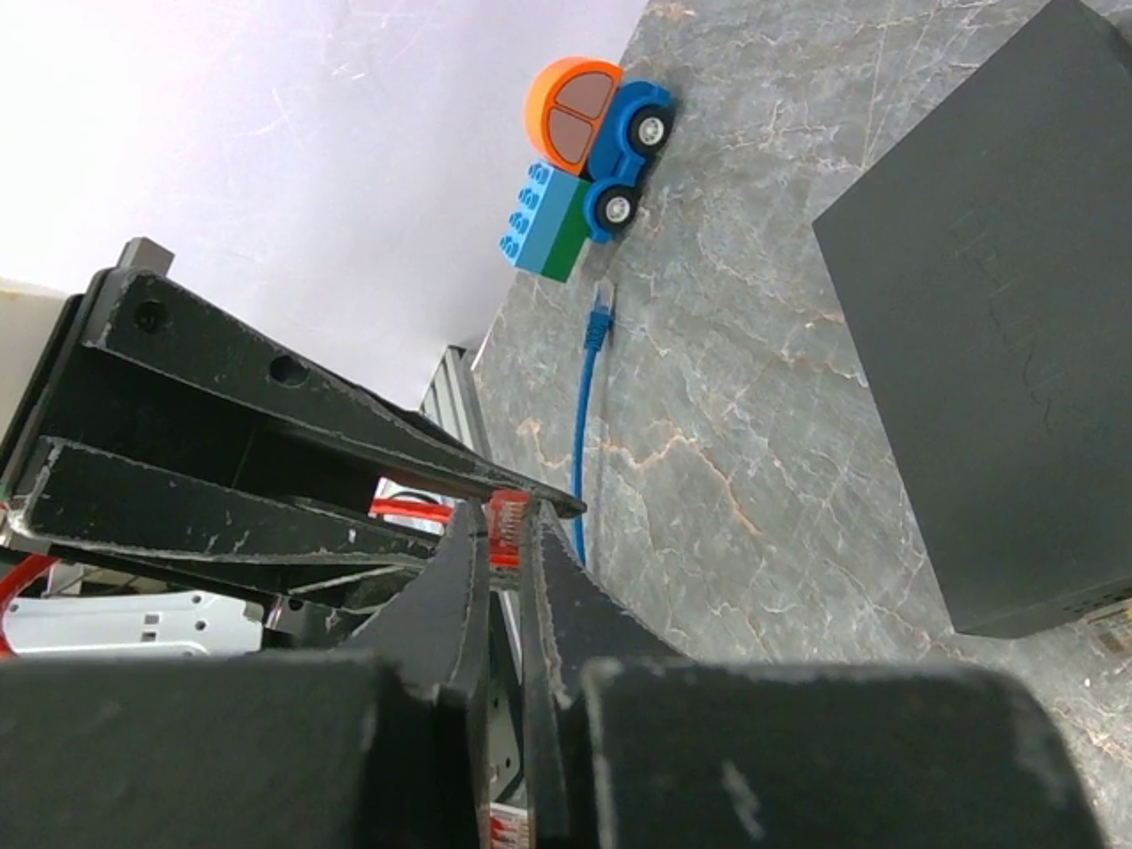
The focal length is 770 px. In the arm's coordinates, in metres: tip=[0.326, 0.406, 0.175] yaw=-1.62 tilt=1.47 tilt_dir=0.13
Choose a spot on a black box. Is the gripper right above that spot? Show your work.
Black box: pixel (1042, 239)
Spot straight below the gripper: (962, 603)
Gap right in the image ≈ 0.052 m
Gap up in the image ≈ 0.089 m
Image right, in the arm's axes = (cos(yaw), sin(yaw)) = (cos(-1.62), sin(-1.62)) = (-0.049, -0.999)
Image up, in the arm's axes = (-sin(yaw), cos(yaw)) = (0.999, -0.049)
Move = gap right * image right + gap up * image up = 0.052 * (-0.049, -0.999) + 0.089 * (0.999, -0.049) = (0.086, -0.056) m
Target = tip + move = (0.326, 0.406) + (0.086, -0.056) = (0.412, 0.350) m
Distance to move = sqrt(0.086^2 + (-0.056)^2) = 0.103 m
Lined up (within 0.02 m)? 0.103 >= 0.02, so no
